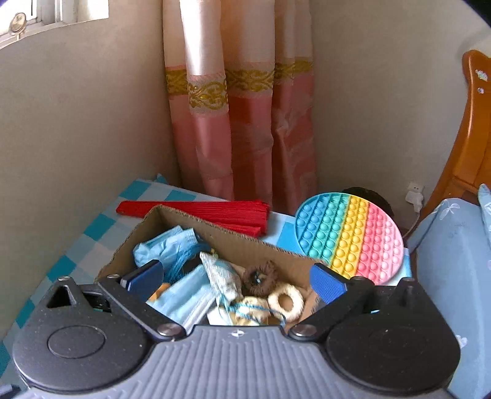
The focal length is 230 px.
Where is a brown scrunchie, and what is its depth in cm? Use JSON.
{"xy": [263, 288], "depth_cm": 25.1}
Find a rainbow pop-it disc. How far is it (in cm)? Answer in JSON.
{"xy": [345, 230], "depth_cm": 34.4}
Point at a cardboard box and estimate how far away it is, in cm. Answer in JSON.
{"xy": [241, 249], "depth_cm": 27.5}
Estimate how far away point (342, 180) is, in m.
1.003
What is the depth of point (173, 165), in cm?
59.9
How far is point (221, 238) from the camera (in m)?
0.277
